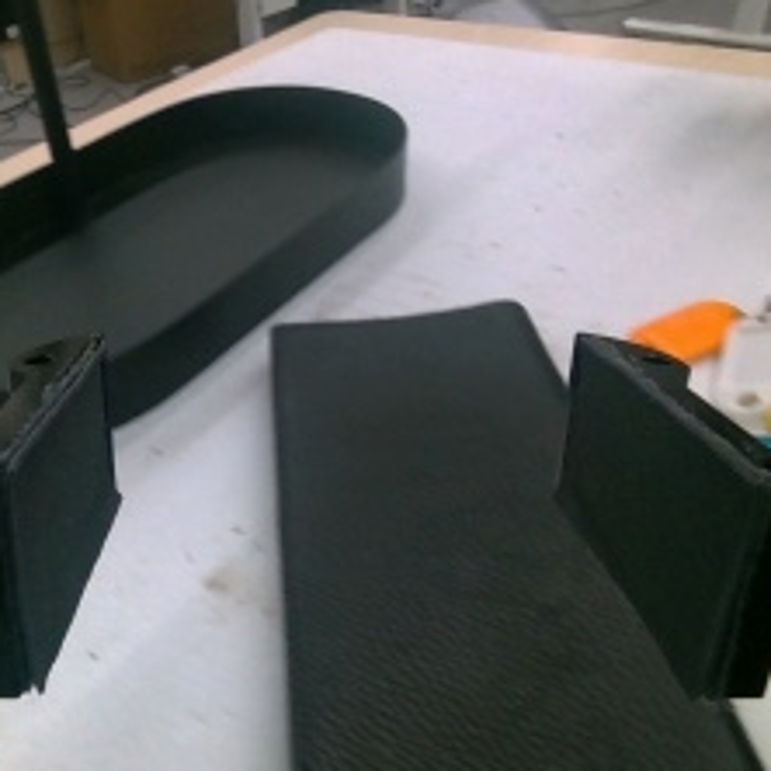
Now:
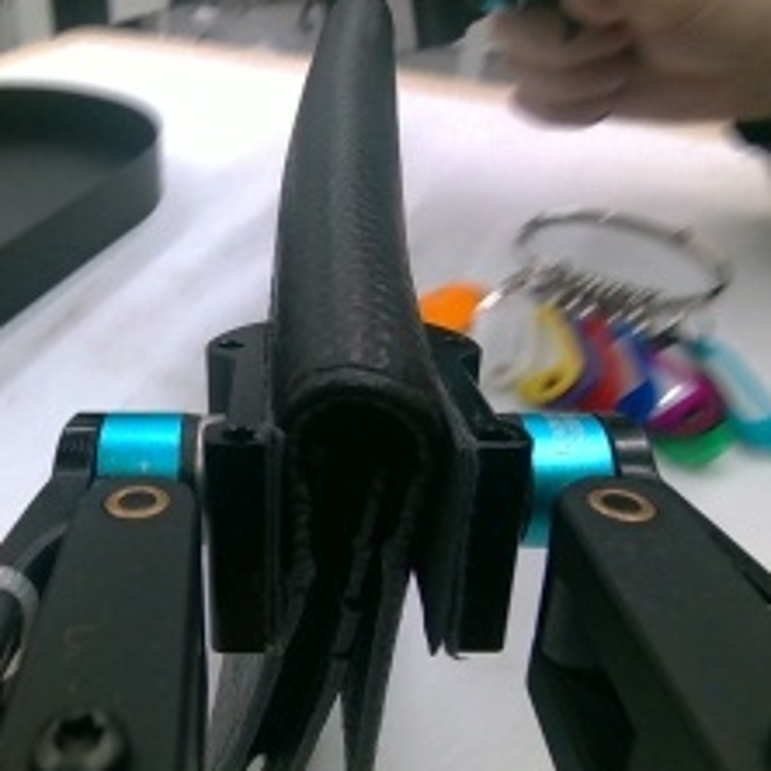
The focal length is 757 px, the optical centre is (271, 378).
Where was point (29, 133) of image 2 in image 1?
[284, 131]
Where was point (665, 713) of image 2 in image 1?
on the gripper
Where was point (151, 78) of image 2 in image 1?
[397, 66]
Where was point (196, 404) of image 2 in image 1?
hidden
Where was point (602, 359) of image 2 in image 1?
out of view
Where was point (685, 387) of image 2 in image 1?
out of view
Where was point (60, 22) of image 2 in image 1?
out of view
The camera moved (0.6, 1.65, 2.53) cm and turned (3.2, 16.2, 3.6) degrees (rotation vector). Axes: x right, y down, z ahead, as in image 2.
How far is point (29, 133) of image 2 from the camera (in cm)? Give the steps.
In image 1: (284, 131)
Lens distortion: small
Without the rotation = (284, 131) rotated by (-3.2, -16.2, -3.6) degrees = (52, 175)
Parallax in y = 175 - 133 = 42 px
Pixels from centre = 175 - 378 = -203 px
Depth = (focal length × move down - pixels from centre × move ahead) / parallax = (757 × 1.65 - (-203) × 2.53) / 42 = (1249.05 - (-513.59)) / 42 = 1762.64 / 42 = 42.0 cm
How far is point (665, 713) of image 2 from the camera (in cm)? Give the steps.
In image 1: it moves with the camera, so can't triangulate
Estimated depth ≈ 5.2 cm
